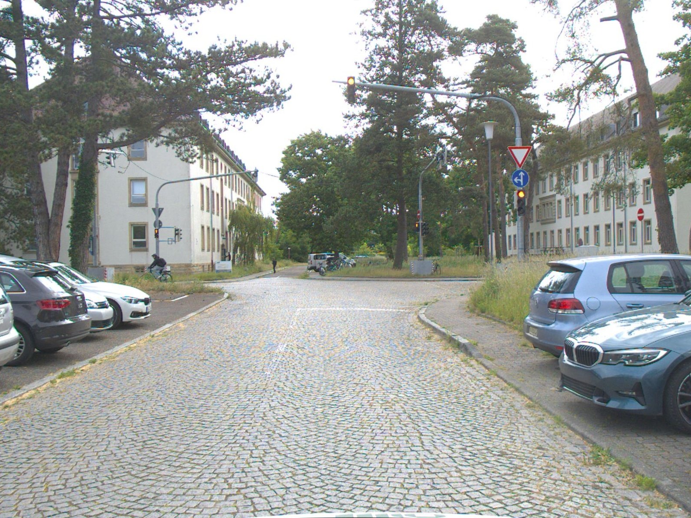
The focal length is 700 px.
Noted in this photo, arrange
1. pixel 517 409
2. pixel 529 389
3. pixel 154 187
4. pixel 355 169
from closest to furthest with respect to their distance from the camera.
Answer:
pixel 517 409, pixel 529 389, pixel 355 169, pixel 154 187

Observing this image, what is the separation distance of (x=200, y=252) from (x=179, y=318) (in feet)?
138

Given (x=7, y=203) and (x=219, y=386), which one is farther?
(x=7, y=203)

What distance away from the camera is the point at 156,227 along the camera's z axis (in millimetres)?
47207

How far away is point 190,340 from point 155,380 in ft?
15.0

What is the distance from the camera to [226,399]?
7542 mm

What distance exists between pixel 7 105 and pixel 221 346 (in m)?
15.5

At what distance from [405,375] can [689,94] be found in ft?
100

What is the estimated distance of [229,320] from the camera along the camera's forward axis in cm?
1737

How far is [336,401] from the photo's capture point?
737 centimetres

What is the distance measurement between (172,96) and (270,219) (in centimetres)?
5143

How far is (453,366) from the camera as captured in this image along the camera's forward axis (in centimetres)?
991

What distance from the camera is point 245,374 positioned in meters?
9.24

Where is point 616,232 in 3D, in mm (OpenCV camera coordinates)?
(27213, -2569, 69613)

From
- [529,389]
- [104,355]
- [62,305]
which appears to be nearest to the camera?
[529,389]

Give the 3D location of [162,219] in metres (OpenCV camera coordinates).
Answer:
(-14.74, -3.06, 56.40)

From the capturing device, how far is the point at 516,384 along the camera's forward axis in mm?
8446

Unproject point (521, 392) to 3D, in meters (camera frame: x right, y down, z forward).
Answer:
(2.06, 1.49, 8.15)

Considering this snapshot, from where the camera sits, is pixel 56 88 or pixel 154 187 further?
pixel 154 187

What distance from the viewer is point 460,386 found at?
27.1 feet

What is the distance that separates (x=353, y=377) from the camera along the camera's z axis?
8.73 metres

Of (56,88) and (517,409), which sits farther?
(56,88)

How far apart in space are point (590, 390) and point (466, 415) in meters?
1.21
